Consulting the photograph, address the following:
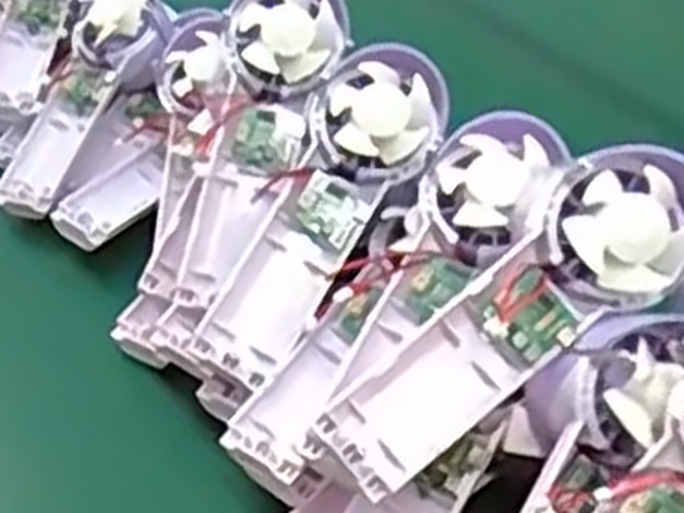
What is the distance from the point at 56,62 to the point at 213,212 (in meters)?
0.22

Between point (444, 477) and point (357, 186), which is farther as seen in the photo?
point (357, 186)

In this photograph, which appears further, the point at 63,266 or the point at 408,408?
the point at 63,266

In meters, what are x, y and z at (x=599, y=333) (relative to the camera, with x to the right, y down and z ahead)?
(0.097, 0.030, 0.469)

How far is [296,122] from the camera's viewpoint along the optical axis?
22.97 inches

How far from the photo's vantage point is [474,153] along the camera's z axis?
524mm

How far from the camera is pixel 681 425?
17.30 inches

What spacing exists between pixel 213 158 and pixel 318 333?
0.10 meters

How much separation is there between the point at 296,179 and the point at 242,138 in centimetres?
3.5

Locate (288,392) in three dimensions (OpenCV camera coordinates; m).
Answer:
(-0.025, 0.062, 0.527)

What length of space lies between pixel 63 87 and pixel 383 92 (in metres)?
0.24

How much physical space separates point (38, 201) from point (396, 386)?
287 millimetres

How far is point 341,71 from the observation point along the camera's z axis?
560 mm

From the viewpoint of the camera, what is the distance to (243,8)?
569mm

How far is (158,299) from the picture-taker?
57.4 centimetres

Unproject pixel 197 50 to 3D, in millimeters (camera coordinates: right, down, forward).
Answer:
(-85, -122, 669)

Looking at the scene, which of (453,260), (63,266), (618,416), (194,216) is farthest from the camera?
(63,266)

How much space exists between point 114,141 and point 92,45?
89 mm

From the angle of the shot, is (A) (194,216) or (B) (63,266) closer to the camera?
(A) (194,216)

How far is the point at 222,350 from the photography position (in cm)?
53.6

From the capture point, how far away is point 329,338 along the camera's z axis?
1.790 ft

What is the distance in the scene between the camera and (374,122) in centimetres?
54.7

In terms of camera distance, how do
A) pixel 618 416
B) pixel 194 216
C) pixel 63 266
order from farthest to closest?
pixel 63 266 > pixel 194 216 > pixel 618 416
